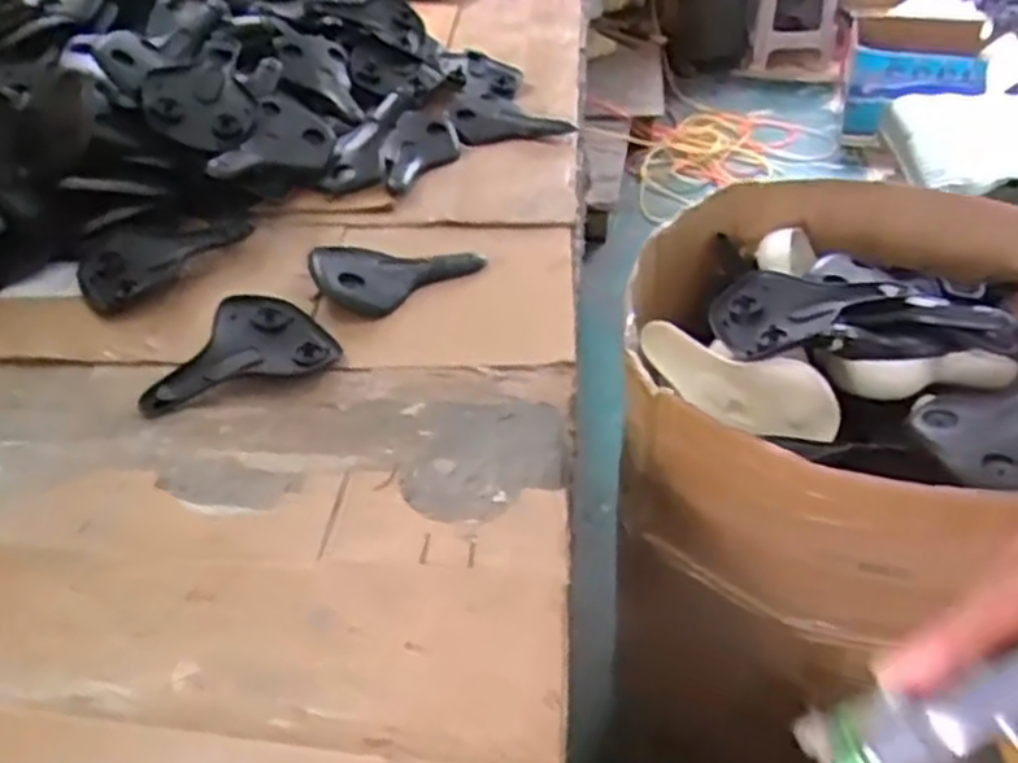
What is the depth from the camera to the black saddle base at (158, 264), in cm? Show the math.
Edges: (90, 307), (248, 219)
Physical size across the line of sight ~ 26.5 cm
Apparent size = sqrt((248 - 90)**2 + (307 - 219)**2) = 181 px
Focal length ~ 900 px
Distance from the camera = focal length * physical size / apparent size = 900 * 26.5 / 181 = 131.8 cm
